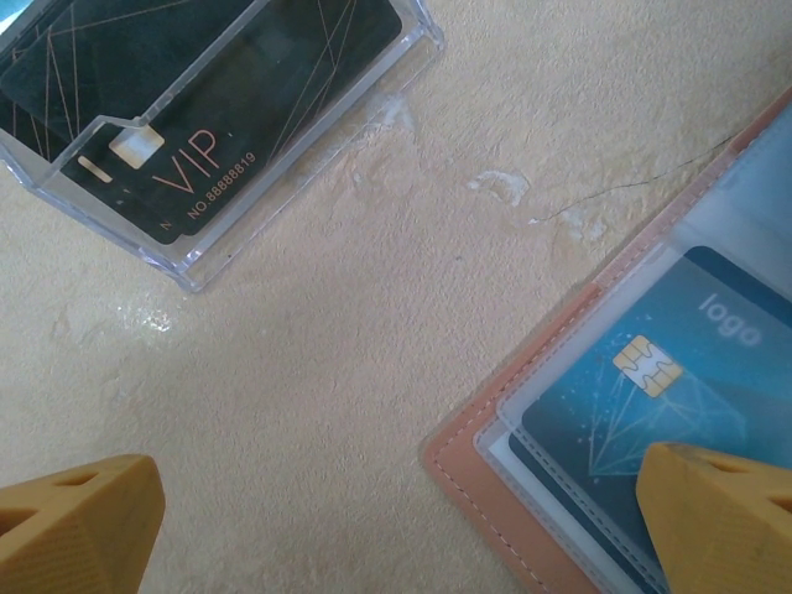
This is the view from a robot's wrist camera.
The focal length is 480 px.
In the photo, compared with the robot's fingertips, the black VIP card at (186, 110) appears higher.
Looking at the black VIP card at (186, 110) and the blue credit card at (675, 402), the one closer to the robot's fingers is the blue credit card.
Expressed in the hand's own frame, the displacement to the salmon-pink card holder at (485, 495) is 0.021 metres right, 0.018 metres down and 0.009 metres forward.
